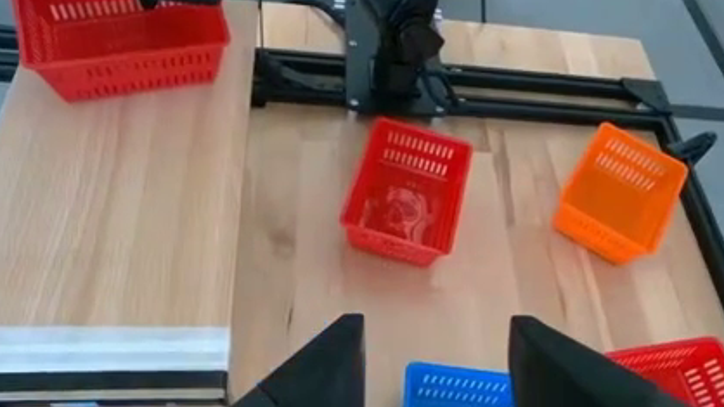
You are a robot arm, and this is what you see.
[request] Could the gripper sweep through the whole right half of the photo and hit the red basket at <85, 11>?
(A) yes (B) no
[reply] B
[request] To move the red basket at <85, 11> off the picture by the shortest route, should it be slid left or right?
(A) right (B) left
[reply] B
